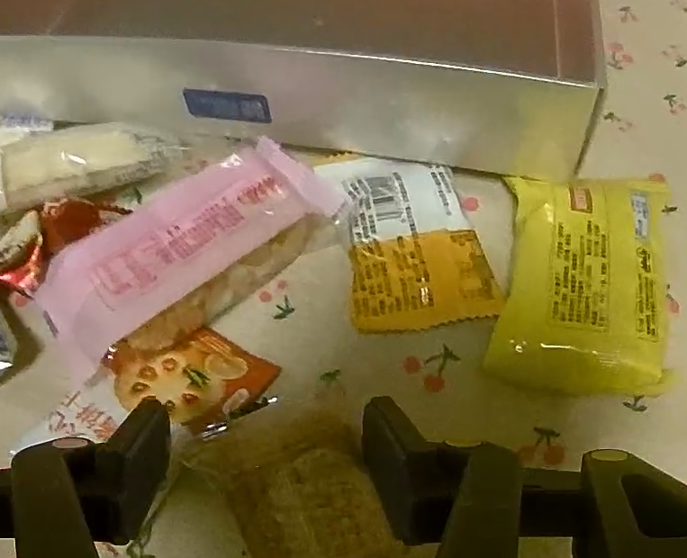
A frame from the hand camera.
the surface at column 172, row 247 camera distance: 19.5 centimeters
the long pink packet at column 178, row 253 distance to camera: 19.5 centimeters
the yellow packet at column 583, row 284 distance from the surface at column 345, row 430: 8.4 centimeters
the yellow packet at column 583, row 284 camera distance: 19.4 centimeters
